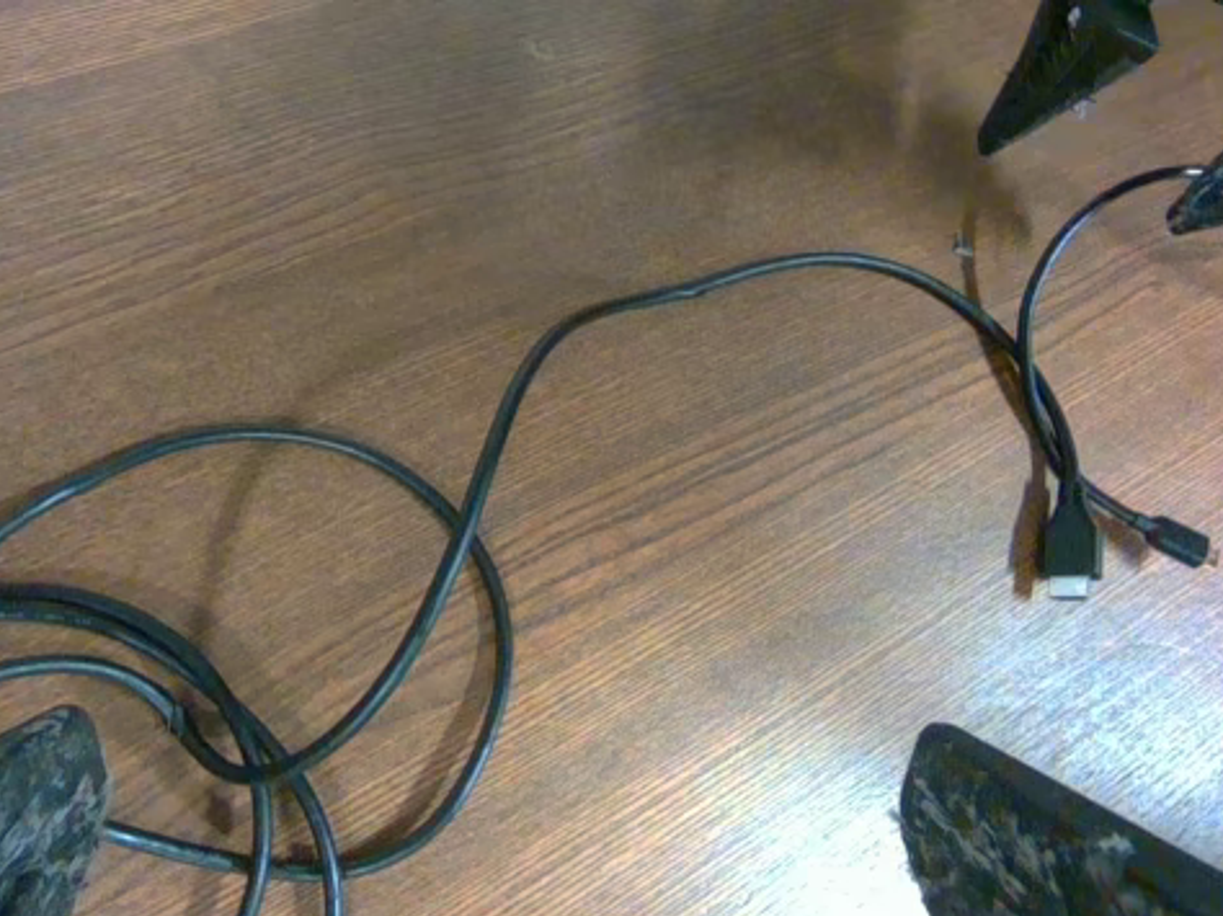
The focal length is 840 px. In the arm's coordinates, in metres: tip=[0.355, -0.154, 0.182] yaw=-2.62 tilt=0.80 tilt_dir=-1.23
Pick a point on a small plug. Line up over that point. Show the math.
Small plug: at (1072, 543)
Where the gripper would land: (407, 755)
Offset right in the picture ≈ 0.268 m
Offset up in the picture ≈ 0.086 m
Picture right, in the arm's axes = (cos(yaw), sin(yaw)) = (cos(-2.62), sin(-2.62)) = (-0.867, -0.498)
Picture up, in the arm's axes = (-sin(yaw), cos(yaw)) = (0.498, -0.867)
Move = offset right × picture right + offset up × picture up = 0.268 × (-0.867, -0.498) + 0.086 × (0.498, -0.867) = (-0.190, -0.208) m
New position = tip + move = (0.355, -0.154) + (-0.190, -0.208) = (0.165, -0.362) m
Length of the move = √((-0.190)² + (-0.208)²) = 0.282 m
Already lined up (within 0.02 m)? 0.282 ≥ 0.02, so no
